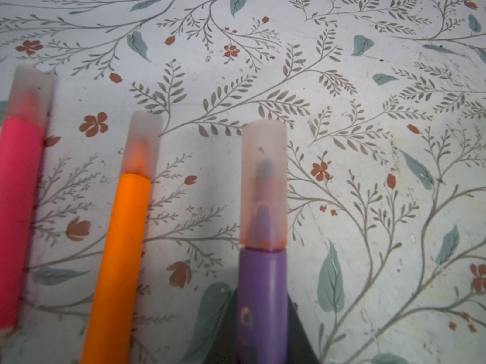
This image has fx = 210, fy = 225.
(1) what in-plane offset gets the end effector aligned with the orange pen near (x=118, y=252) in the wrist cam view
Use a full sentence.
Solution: To line the gripper up with the orange pen near (x=118, y=252), it should move 6.1 cm to the left and 2.2 cm up.
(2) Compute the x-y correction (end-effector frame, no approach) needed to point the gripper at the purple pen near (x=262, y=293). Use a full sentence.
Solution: The horizontal and vertical correction to target the purple pen near (x=262, y=293) is 0.1 cm to the right and 3.7 cm up.
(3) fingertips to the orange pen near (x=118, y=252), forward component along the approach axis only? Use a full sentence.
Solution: Moving straight along its axis, the tool tip reaches the level of the orange pen near (x=118, y=252) after 0.7 cm.
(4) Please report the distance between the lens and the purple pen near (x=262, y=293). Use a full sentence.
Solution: The distance from the camera to the purple pen near (x=262, y=293) is 5.6 cm.
